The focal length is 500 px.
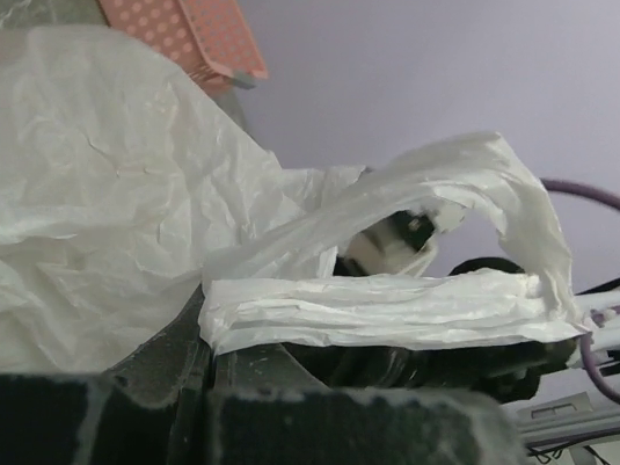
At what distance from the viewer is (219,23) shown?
0.65 meters

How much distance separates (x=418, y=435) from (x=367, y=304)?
79 mm

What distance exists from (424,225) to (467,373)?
116mm

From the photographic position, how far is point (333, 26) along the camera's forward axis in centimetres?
77.6

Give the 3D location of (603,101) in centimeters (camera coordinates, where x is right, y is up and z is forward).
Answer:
(39.2, 17.7, 72.7)

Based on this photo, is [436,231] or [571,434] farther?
[571,434]

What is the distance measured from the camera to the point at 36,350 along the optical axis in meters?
0.19

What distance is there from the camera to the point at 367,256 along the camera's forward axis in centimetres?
30.2

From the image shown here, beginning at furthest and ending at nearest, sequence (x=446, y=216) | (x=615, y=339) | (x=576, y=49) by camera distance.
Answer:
(x=576, y=49) > (x=615, y=339) > (x=446, y=216)

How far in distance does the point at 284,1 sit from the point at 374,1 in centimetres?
13.9

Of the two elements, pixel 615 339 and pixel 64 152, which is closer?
pixel 64 152

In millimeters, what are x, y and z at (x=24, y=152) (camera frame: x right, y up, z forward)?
(-120, 34, 197)

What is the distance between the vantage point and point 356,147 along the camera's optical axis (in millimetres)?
797

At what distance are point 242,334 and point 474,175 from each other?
7.3 centimetres

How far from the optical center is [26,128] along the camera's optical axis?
0.20m

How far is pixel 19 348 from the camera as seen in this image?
0.19m

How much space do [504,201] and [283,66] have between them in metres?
0.72

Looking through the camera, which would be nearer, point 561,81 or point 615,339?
point 615,339

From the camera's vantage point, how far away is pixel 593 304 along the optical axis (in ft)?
1.51

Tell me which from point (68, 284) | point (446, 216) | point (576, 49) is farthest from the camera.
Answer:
point (576, 49)

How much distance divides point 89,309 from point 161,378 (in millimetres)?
140

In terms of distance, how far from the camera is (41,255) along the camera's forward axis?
193 millimetres

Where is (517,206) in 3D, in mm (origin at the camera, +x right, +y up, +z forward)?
(52, 7, 134)
